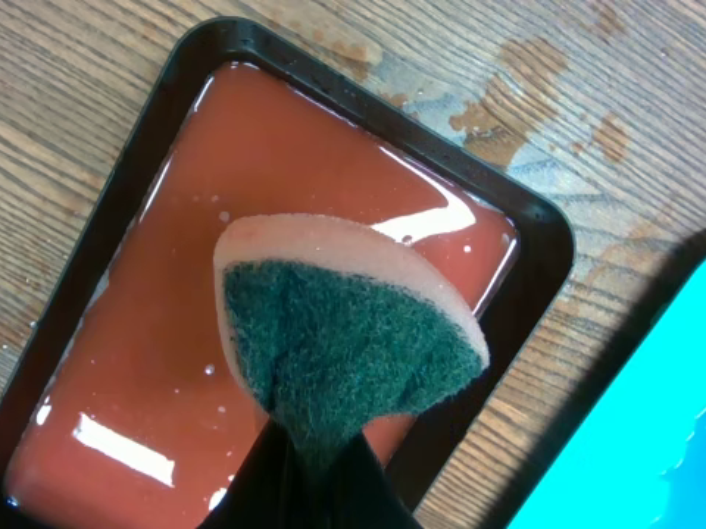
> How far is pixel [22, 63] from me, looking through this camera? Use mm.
207
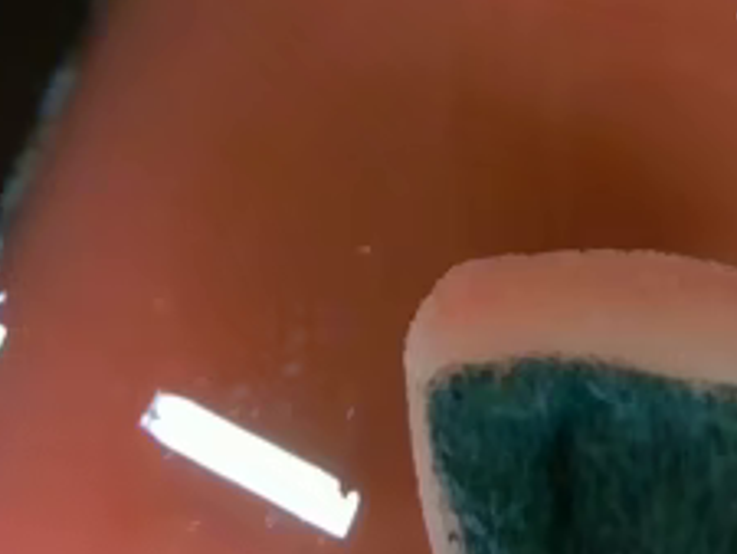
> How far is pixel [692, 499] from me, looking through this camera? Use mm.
71
